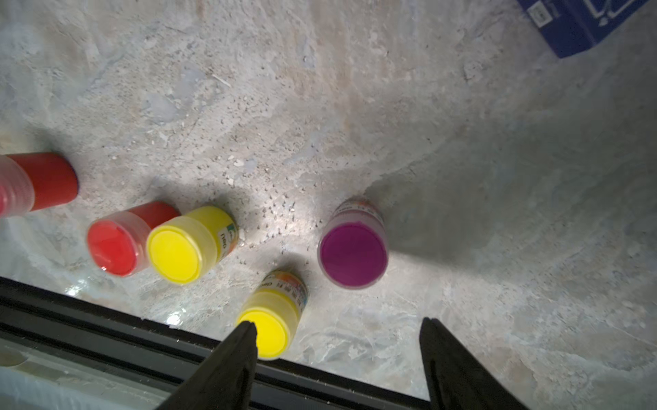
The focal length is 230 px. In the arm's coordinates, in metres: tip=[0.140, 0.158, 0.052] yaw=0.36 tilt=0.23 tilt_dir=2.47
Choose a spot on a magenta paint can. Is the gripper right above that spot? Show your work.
Magenta paint can: pixel (352, 249)
Going straight down, the gripper lands at: (342, 266)
Gap right in the image ≈ 0.007 m
Gap up in the image ≈ 0.027 m
Image right, in the arm's axes = (cos(yaw), sin(yaw)) = (cos(0.36), sin(0.36)) = (0.936, 0.352)
Image up, in the arm's axes = (-sin(yaw), cos(yaw)) = (-0.352, 0.936)
Move = gap right × image right + gap up × image up = 0.007 × (0.936, 0.352) + 0.027 × (-0.352, 0.936) = (-0.003, 0.028) m
New position = tip + move = (0.140, 0.158) + (-0.003, 0.028) = (0.137, 0.186) m
Distance to move = √((-0.003)² + 0.028²) = 0.028 m
Lined up (within 0.02 m)? 0.028 ≥ 0.02, so no
